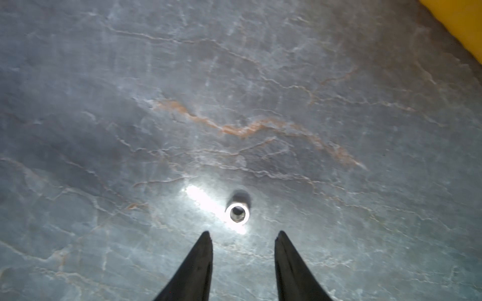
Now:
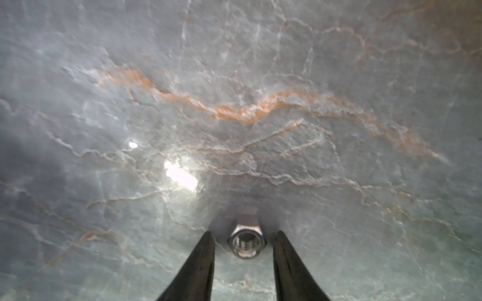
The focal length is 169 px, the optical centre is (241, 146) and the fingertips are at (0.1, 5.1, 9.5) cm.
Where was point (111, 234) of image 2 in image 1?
[146, 205]
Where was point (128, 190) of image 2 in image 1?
[162, 175]
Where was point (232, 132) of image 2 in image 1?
[232, 142]
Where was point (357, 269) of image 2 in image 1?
[311, 239]
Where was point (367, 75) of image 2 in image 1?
[313, 113]
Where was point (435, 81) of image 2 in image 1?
[353, 118]
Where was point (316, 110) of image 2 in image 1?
[283, 131]
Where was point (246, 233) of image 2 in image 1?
[237, 209]
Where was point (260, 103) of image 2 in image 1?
[250, 125]
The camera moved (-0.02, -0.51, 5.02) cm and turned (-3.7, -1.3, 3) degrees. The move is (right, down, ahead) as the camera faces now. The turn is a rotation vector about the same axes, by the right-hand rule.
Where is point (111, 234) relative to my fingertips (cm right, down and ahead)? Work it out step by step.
In image 1: (146, 205)
Lens distortion: small
Without the rotation = (146, 205) rotated by (3.7, 1.3, -3) degrees = (156, 197)
Disparity in x = 156 − 111 = 45 px
Pixels from centre = 156 − 241 = -85 px
Depth = (focal length × move right − pixels from centre × move ahead) / disparity = (169 × (-0.02) − (-85) × 5.02) / 45 = (-3.38 − (-426.7)) / 45 = 423.32 / 45 = 9.4 cm
Right of the camera ≈ -7.3 cm
Down from the camera ≈ 4.6 cm
From the fingertips = (right, down, depth) − fingertips = (-7.3, 4.6, 9.4) − (0.1, 5.1, 9.5) = (-7.4, -0.5, -0.1) cm
Between the fingers? no
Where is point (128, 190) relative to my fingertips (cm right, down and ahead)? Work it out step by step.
In image 1: (162, 175)
Lens distortion: small
Without the rotation = (162, 175) rotated by (3.7, 1.3, -3) degrees = (169, 168)
Disparity in x = 169 − 128 = 41 px
Pixels from centre = 169 − 241 = -72 px
Depth = (focal length × move right − pixels from centre × move ahead) / disparity = (169 × (-0.02) − (-72) × 5.02) / 41 = (-3.38 − (-361.44)) / 41 = 358.06 / 41 = 8.7 cm
Right of the camera ≈ -5.9 cm
Down from the camera ≈ 2.1 cm
From the fingertips = (right, down, depth) − fingertips = (-5.9, 2.1, 8.7) − (0.1, 5.1, 9.5) = (-6.0, -3.0, -0.8) cm
Between the fingers? no
